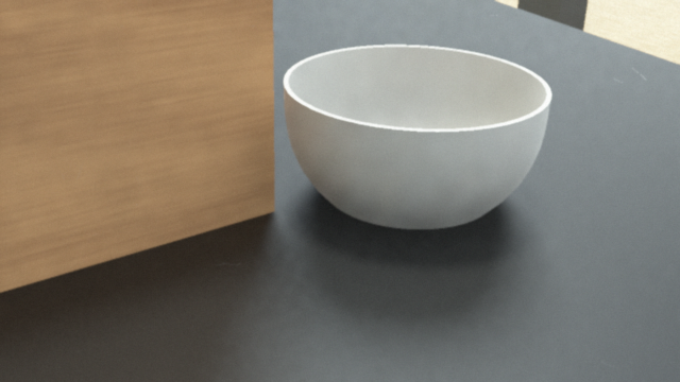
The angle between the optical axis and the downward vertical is 64 degrees.
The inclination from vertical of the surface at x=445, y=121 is 27 degrees.
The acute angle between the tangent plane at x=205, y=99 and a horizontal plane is 90 degrees.
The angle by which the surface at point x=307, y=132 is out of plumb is 3 degrees.
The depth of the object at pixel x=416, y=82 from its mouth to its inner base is 4.6cm.
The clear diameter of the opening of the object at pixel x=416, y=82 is 10.4cm.
